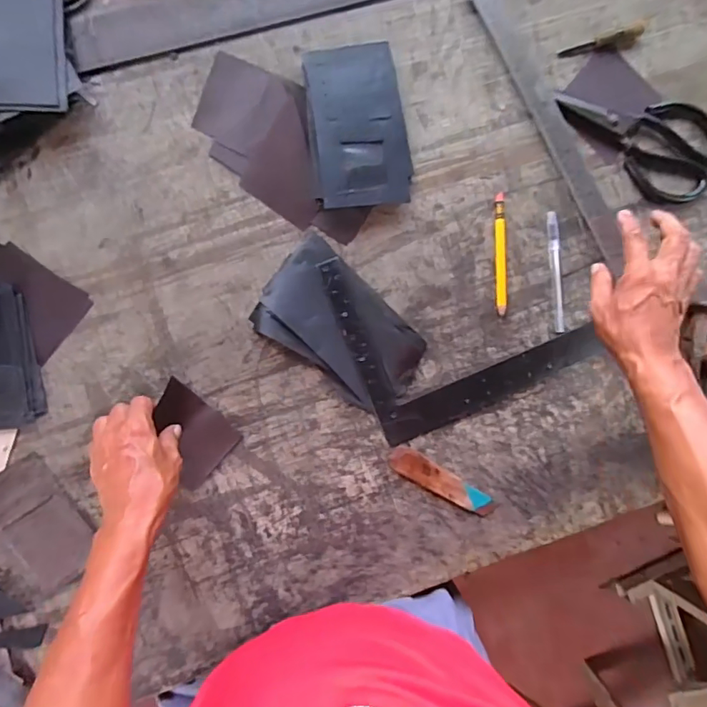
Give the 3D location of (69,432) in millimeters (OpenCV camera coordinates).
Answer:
(-281, 79, 473)

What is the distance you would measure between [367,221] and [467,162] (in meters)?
0.127

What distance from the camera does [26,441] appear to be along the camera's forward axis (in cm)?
46.9

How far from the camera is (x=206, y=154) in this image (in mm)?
501

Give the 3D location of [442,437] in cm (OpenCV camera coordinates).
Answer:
(9.7, 9.4, 55.9)

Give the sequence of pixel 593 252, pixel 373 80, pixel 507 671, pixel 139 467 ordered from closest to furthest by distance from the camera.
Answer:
pixel 139 467 < pixel 373 80 < pixel 593 252 < pixel 507 671

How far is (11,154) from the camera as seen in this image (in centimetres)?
46.1

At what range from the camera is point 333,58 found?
50.9 cm

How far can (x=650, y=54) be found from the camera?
60.6 cm

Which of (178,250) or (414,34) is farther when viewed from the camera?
(414,34)

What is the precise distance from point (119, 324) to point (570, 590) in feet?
5.422

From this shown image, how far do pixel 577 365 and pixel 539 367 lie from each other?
0.158 ft

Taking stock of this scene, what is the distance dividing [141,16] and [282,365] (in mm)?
361

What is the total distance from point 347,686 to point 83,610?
19.3 centimetres

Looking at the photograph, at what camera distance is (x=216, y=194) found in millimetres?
505

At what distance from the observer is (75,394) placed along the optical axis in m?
0.480

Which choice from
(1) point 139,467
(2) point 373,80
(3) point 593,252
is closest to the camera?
(1) point 139,467

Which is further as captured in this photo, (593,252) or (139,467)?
(593,252)

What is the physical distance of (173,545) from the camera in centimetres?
49.5

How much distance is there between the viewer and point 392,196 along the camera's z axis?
1.736ft

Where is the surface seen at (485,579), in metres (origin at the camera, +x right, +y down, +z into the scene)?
(0.435, 0.755, 1.662)

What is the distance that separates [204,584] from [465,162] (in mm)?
525

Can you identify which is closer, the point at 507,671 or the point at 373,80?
the point at 373,80
